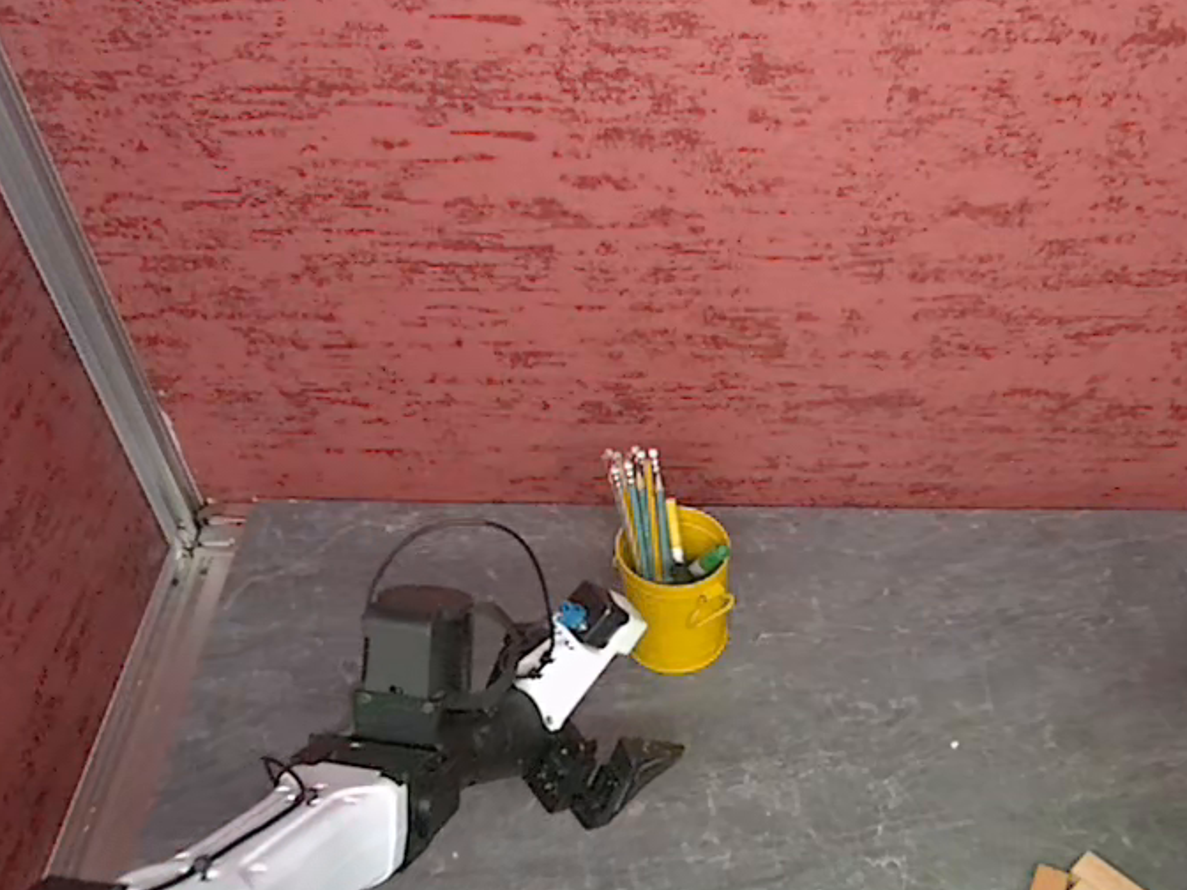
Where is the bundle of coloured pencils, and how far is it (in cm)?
(656, 534), 105.3 cm
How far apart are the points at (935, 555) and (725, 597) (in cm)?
25.0
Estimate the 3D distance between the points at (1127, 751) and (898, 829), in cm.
21.4
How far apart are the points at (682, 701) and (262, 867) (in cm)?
57.6
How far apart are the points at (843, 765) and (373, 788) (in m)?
0.485
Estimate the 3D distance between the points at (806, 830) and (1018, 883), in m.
0.169
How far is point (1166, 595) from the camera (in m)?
1.186
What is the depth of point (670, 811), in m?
1.030
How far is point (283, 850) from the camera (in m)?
0.576
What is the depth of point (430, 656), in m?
0.736
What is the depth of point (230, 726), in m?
1.078
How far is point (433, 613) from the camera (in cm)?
73.2
